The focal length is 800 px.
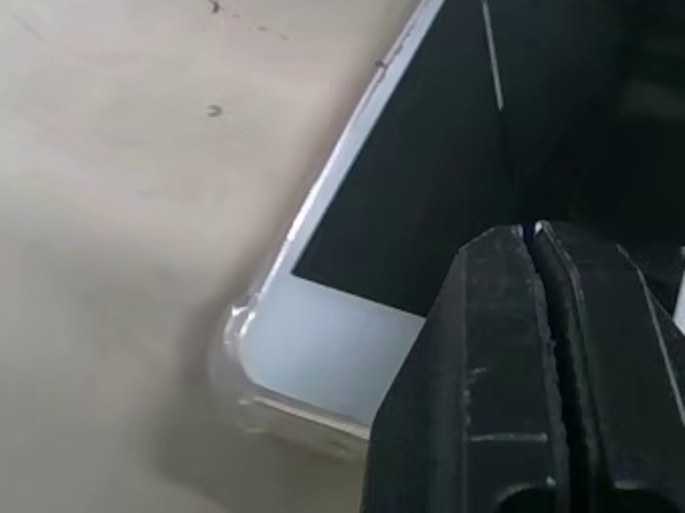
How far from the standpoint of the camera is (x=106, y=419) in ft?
0.34

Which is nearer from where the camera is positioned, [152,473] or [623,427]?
[623,427]

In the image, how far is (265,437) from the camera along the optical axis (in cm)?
10.4

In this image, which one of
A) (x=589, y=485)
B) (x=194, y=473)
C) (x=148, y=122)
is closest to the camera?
(x=589, y=485)

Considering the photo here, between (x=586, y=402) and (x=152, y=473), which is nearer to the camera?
(x=586, y=402)

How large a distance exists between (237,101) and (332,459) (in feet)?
0.20

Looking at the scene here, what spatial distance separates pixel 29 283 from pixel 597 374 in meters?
0.08

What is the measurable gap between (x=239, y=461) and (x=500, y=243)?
0.04 metres

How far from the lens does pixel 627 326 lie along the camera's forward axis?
68 mm

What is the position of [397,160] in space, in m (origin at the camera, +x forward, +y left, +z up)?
(0.122, -0.009, 0.015)

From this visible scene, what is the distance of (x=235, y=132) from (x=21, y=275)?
0.04 meters

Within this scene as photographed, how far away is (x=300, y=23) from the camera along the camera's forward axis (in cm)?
13.8

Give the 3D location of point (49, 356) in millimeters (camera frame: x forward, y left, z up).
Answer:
(110, 38, -13)

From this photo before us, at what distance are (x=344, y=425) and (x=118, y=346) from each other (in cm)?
3.2

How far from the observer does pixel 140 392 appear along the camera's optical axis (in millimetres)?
107

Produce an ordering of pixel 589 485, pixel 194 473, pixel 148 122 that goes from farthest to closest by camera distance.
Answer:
pixel 148 122, pixel 194 473, pixel 589 485

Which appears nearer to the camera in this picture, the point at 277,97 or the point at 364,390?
the point at 364,390

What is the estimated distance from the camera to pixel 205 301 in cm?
11.3

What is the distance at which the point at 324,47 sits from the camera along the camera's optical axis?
0.14 metres

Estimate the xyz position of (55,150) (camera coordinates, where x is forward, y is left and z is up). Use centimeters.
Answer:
(12.6, 4.3, 1.6)

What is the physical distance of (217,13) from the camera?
139 millimetres

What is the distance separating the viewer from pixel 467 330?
2.78 inches
